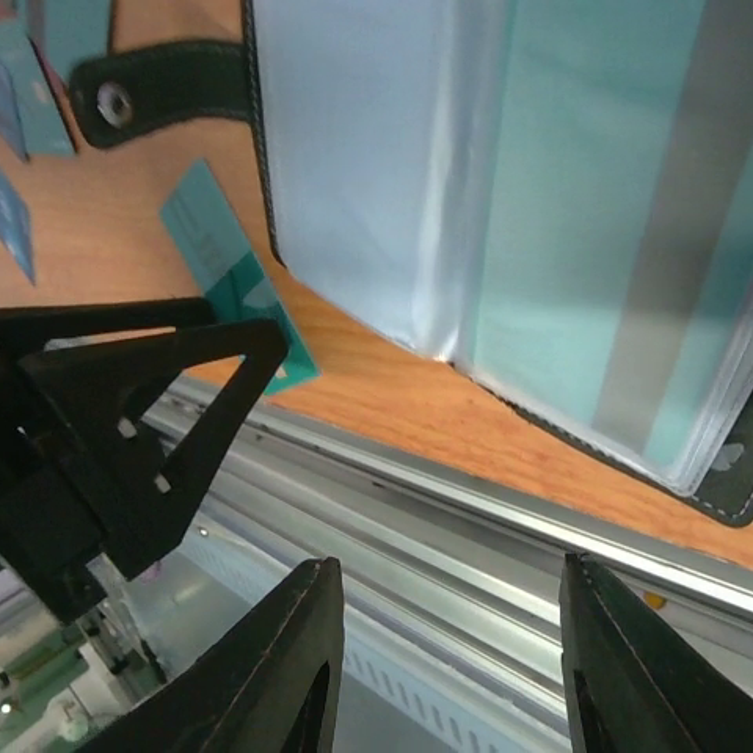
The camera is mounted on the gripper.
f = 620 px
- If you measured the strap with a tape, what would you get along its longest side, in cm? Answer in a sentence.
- The longest side of the strap is approximately 4.5 cm.
